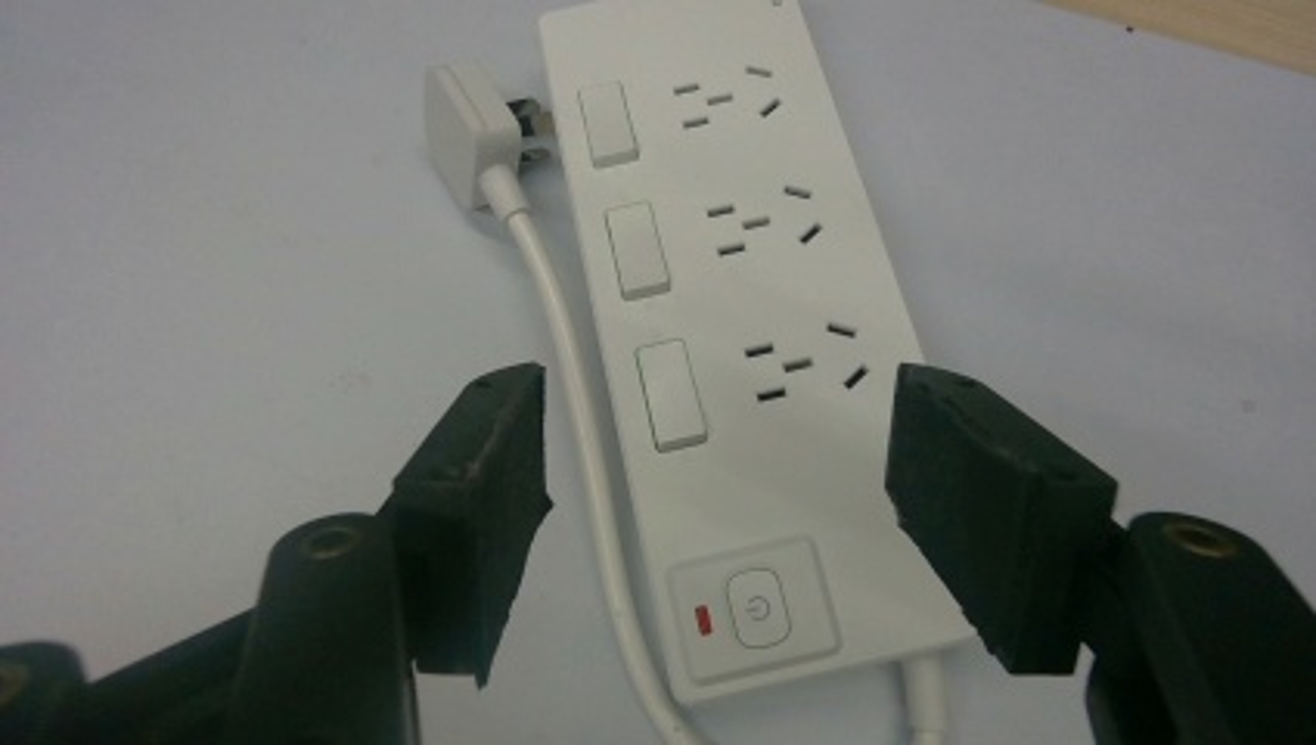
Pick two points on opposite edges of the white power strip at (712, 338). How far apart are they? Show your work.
Physical span ≈ 8.4 cm
Edge pixels: (602, 361), (900, 301)
Span in the image = √((900 − 602)² + (361 − 301)²) = 304 px
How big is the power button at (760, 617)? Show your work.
Physical span ≈ 1.7 cm
Edge pixels: (749, 573), (767, 645)
Span in the image = √((767 − 749)² + (645 − 573)²) = 74 px
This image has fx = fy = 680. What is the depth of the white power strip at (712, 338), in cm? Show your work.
Distance = focal length × physical span ÷ span in the image = 680 × 8.4 ÷ 304 = 18.8 cm
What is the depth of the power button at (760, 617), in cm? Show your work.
Distance = focal length × physical span ÷ span in the image = 680 × 1.7 ÷ 74 = 15.6 cm
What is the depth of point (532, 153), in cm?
22.9
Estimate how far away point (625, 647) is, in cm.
18.1
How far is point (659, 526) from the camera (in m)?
0.172
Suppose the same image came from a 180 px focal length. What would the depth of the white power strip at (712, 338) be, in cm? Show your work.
Distance = focal length × physical span ÷ span in the image = 180 × 8.4 ÷ 304 = 5.0 cm
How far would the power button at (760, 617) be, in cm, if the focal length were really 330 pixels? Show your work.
Distance = focal length × physical span ÷ span in the image = 330 × 1.7 ÷ 74 = 7.6 cm
